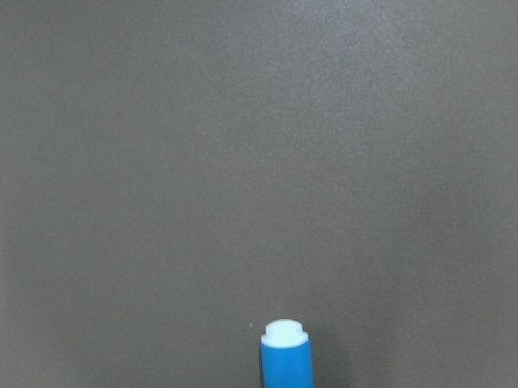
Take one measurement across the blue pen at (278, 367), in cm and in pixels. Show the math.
Actual size ≈ 1.5 cm
Endpoints: (262, 369), (310, 366)
Apparent size = √((310 − 262)² + (369 − 366)²) = 48 px
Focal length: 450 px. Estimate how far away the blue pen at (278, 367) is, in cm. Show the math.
Depth = focal length × actual size / apparent size = 450 × 1.5 / 48 = 14.1 cm
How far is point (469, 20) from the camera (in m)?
0.16
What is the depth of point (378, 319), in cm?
15.6
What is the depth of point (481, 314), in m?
0.15
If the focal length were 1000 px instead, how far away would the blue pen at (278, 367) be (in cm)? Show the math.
Depth = focal length × actual size / apparent size = 1000 × 1.5 / 48 = 31.2 cm
